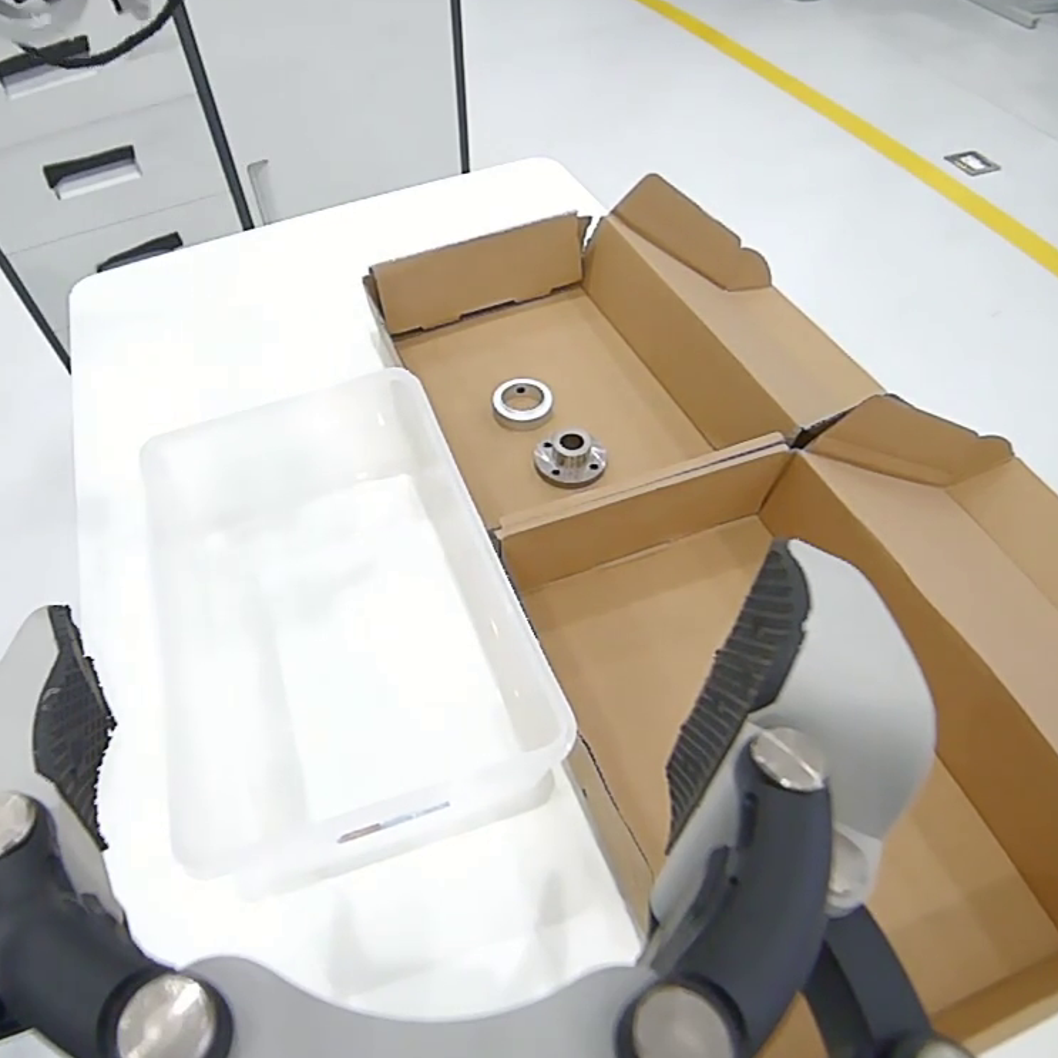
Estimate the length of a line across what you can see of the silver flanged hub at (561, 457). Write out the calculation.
Real span ≈ 5.5 cm
Edges: (534, 457), (605, 457)
Apparent span = 605 − 534 = 71 px
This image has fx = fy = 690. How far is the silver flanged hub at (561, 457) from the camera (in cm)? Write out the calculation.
Distance = focal length × real span / apparent span = 690 × 5.5 / 71 = 53.5 cm
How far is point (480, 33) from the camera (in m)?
2.817
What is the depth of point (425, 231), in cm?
74.7
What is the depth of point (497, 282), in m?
0.651
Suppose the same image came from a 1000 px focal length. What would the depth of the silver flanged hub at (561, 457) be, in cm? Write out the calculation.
Distance = focal length × real span / apparent span = 1000 × 5.5 / 71 = 77.5 cm
